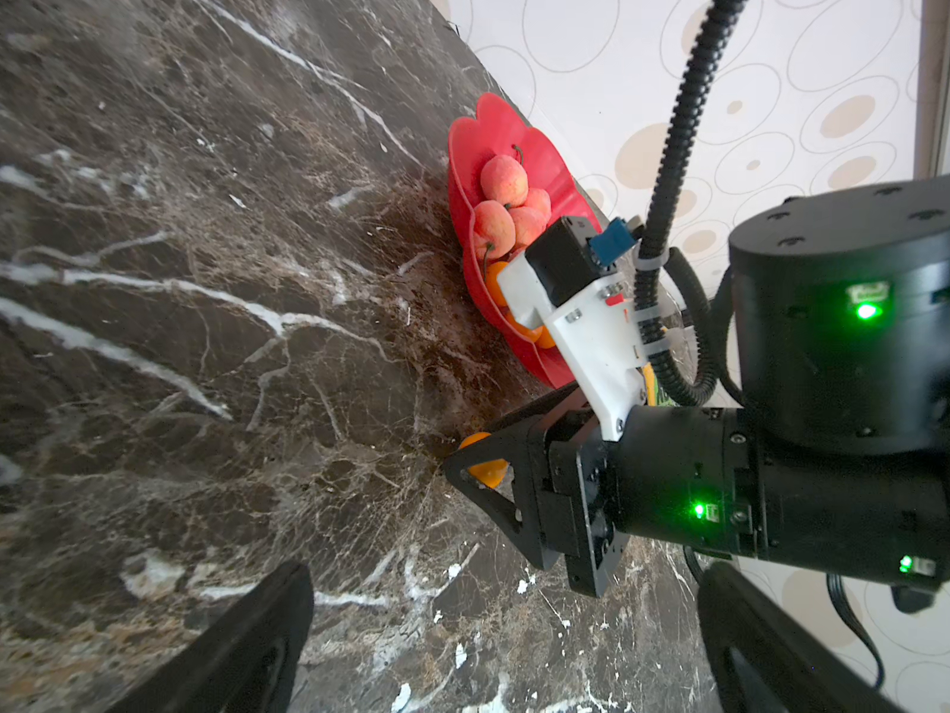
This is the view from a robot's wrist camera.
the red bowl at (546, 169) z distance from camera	405 mm
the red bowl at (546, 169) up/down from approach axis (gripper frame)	63 mm up
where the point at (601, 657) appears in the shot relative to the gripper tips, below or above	below
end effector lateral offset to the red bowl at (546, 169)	44 mm right
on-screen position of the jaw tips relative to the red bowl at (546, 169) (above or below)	below
